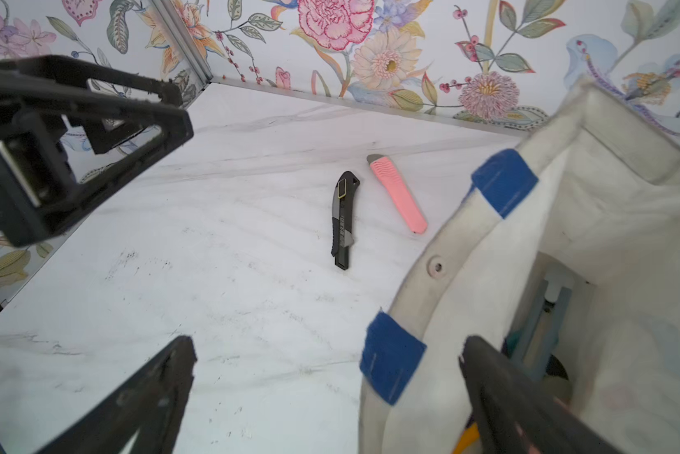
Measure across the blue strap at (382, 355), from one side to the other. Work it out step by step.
Actual size ~ 3.4 cm
Edge pixels: (365, 344), (412, 374)
Apparent size = sqrt((412 - 365)**2 + (374 - 344)**2) = 56 px
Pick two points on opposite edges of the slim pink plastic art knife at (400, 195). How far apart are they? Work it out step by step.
Actual size ~ 15.4 cm
Edge pixels: (374, 154), (424, 231)
Apparent size = sqrt((424 - 374)**2 + (231 - 154)**2) = 92 px
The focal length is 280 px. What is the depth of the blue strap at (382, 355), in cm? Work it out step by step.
Depth = focal length * actual size / apparent size = 280 * 3.4 / 56 = 17.0 cm
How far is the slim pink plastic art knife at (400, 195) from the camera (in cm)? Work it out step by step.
Depth = focal length * actual size / apparent size = 280 * 15.4 / 92 = 46.9 cm
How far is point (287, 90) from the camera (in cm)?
69.5
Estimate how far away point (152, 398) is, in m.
0.076
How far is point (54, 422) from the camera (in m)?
0.373
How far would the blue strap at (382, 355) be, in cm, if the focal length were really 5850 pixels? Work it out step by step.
Depth = focal length * actual size / apparent size = 5850 * 3.4 / 56 = 355.2 cm
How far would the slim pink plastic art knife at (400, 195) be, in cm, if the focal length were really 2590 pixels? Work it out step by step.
Depth = focal length * actual size / apparent size = 2590 * 15.4 / 92 = 433.5 cm
